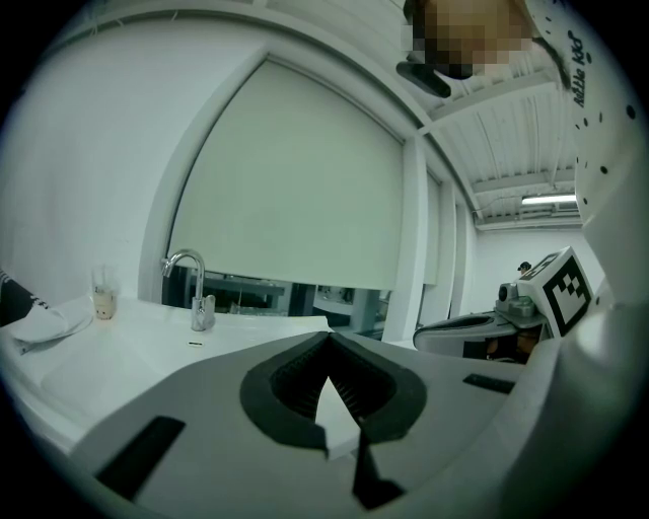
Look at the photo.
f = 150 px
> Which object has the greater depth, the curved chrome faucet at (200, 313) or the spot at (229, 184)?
spot at (229, 184)
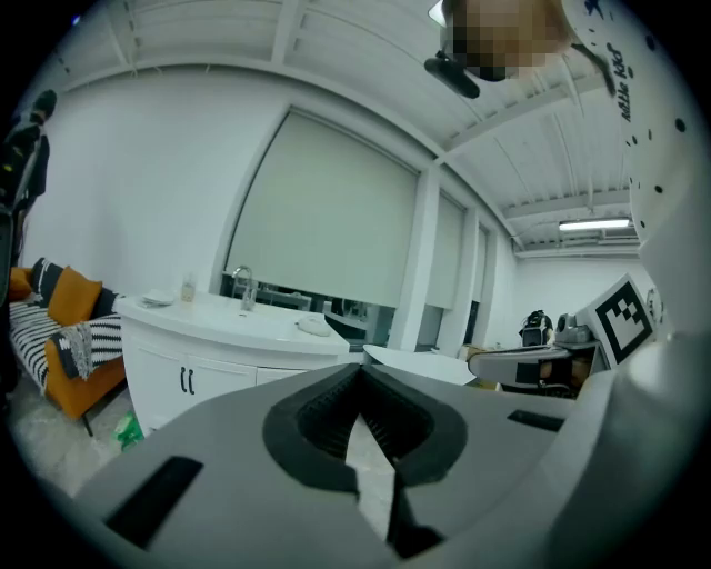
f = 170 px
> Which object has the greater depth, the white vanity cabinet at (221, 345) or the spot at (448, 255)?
spot at (448, 255)
